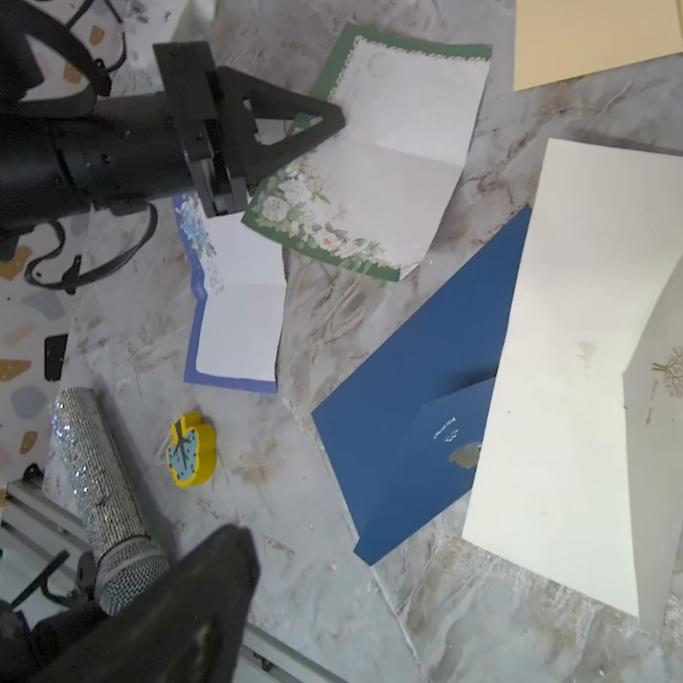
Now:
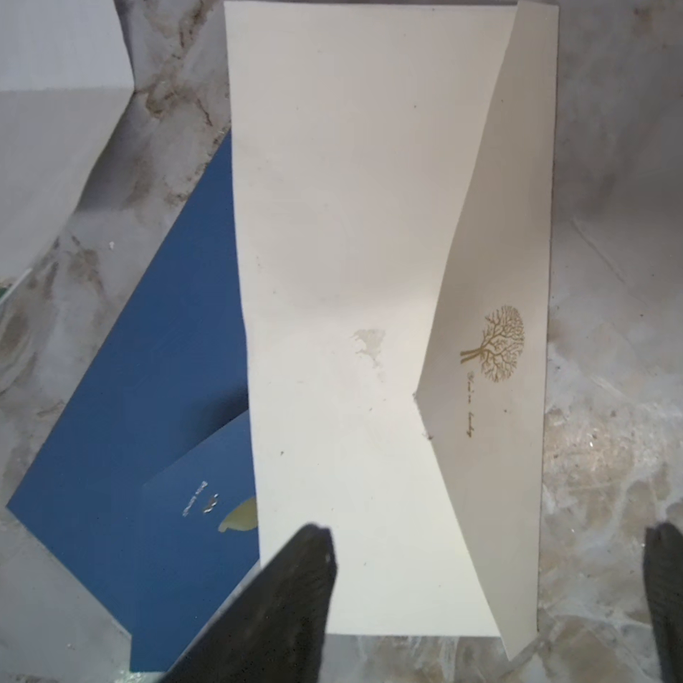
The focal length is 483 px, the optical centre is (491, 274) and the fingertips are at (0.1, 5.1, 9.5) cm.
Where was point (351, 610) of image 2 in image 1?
[523, 544]
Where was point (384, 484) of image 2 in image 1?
[572, 455]
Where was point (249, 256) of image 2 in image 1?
[525, 278]
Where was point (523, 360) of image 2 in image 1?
out of view
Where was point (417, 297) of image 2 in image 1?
[624, 328]
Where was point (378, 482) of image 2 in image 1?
[568, 452]
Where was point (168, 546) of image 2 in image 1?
[411, 464]
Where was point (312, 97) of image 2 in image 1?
[584, 196]
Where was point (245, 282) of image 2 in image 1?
[517, 293]
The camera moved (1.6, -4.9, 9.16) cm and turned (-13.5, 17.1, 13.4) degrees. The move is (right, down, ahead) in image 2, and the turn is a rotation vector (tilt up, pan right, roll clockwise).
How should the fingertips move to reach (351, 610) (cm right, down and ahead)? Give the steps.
Match in image 1: (523, 544)
Lens distortion: small
With the camera's turn undone = (523, 544) rotated by (13.5, -17.1, -13.4) degrees = (426, 415)
Disparity in y = 415 - 610 = -195 px
Pixels from centre = 415 - 274 = 141 px
Depth = (focal length × move down - pixels from centre × move ahead) / disparity = (483 × (-4.9) - 141 × 9.16) / (-195) = (-2366.7 - 1291.56) / (-195) = -3658.26 / (-195) = 18.8 cm
Right of the camera ≈ -5.4 cm
Down from the camera ≈ 12.2 cm
Offset = (right, down, depth) - fingertips = (-5.4, 12.2, 18.8) - (0.1, 5.1, 9.5) = (-5.5, 7.1, 9.3) cm
Is that point where the fingertips would close? no
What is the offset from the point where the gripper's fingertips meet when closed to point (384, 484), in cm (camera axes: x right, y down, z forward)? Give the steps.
Match in image 1: (572, 455)
Lens distortion: small
With the camera's turn undone = (572, 455) rotated by (13.5, -17.1, -13.4) degrees = (451, 327)
Disparity in y = 327 - 484 = -157 px
Pixels from centre = 327 - 274 = 53 px
Depth = (focal length × move down - pixels from centre × move ahead) / disparity = (483 × (-4.9) - 53 × 9.16) / (-157) = (-2366.7 - 485.48) / (-157) = -2852.18 / (-157) = 18.2 cm
Right of the camera ≈ -4.0 cm
Down from the camera ≈ 7.4 cm
Offset = (right, down, depth) - fingertips = (-4.0, 7.4, 18.2) - (0.1, 5.1, 9.5) = (-4.1, 2.3, 8.7) cm
Is that point where the fingertips would close? no
